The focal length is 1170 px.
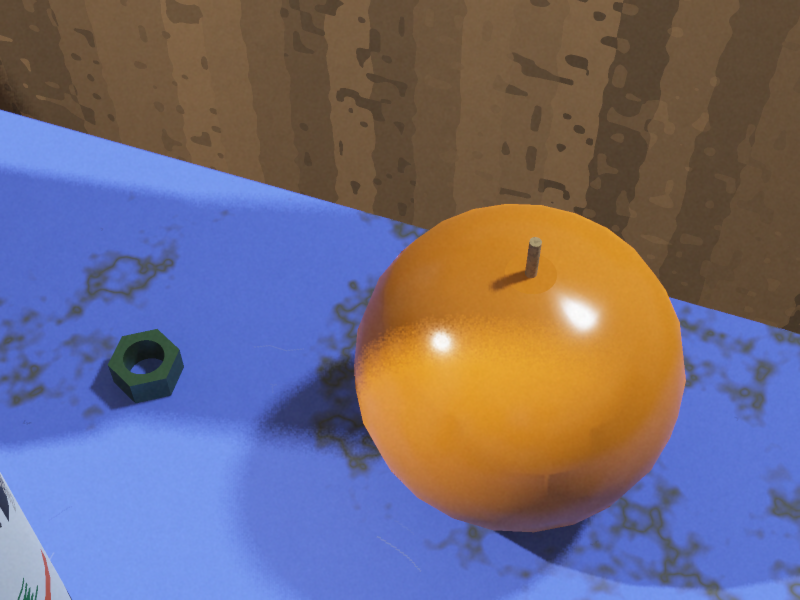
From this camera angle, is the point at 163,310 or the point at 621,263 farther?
the point at 163,310

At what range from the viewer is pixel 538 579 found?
27.5cm

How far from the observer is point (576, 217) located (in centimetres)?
26.0

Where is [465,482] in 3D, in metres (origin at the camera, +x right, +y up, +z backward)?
(0.014, -0.038, -0.243)

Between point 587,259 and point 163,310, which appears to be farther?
point 163,310

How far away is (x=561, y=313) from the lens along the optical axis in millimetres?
237

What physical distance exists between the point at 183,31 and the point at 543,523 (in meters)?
0.603

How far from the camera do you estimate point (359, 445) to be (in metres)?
0.296

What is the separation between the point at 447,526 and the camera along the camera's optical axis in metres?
0.283

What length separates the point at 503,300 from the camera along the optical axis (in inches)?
9.39

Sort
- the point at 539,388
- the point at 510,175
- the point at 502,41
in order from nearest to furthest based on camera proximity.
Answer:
the point at 539,388, the point at 502,41, the point at 510,175

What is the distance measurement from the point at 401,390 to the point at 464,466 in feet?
0.067

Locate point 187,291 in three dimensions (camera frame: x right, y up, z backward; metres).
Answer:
(-0.059, 0.002, -0.325)

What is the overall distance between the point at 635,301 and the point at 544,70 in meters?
0.475

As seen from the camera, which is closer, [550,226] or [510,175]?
[550,226]

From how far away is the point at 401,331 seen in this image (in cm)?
24.5

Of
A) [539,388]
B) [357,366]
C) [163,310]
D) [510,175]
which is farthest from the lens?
[510,175]

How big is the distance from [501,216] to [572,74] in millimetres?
458

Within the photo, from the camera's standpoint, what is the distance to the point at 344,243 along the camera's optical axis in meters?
0.336

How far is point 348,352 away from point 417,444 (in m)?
0.073

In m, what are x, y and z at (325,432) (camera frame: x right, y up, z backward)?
(-0.019, -0.034, -0.299)

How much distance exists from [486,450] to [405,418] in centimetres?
1.9

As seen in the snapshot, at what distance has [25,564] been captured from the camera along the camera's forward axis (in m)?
0.190
